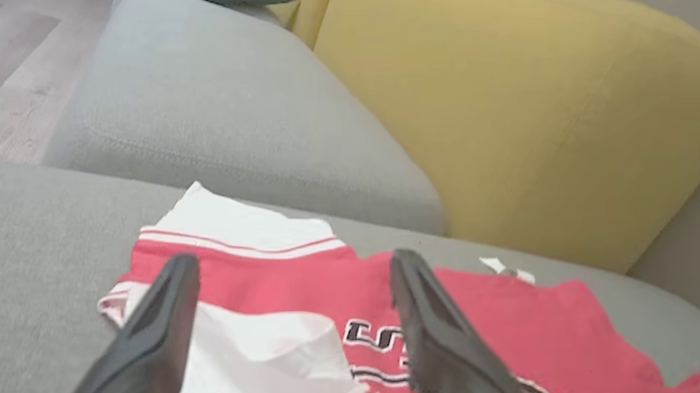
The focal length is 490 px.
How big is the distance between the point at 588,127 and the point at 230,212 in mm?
499

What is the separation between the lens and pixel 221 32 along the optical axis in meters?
1.091

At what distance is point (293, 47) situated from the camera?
1.338 meters

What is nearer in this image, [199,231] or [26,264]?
[26,264]

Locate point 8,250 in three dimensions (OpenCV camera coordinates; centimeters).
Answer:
(-20.4, 3.2, 26.9)

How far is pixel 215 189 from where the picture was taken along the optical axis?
59.3cm

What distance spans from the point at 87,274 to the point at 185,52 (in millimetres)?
644

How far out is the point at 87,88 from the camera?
2.106 feet

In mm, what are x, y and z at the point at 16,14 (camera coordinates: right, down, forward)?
(-1353, -750, 1865)

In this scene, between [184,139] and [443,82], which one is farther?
[443,82]

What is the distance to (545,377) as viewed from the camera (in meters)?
0.352

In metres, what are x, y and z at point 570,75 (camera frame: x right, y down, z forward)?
(0.288, -0.159, 0.686)

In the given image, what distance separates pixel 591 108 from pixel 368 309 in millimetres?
488

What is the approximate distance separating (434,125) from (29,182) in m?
0.698

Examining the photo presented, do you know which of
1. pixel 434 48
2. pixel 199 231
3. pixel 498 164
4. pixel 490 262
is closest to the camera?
pixel 199 231

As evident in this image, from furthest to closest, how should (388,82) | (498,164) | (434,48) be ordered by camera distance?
(388,82) → (434,48) → (498,164)

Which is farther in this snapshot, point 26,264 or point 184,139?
point 184,139

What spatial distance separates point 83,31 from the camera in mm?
1983

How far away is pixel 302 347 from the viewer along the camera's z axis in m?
0.237

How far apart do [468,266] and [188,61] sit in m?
0.569

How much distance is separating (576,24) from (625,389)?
1.690 feet

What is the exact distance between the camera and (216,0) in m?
1.555

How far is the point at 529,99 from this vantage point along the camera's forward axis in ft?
2.393
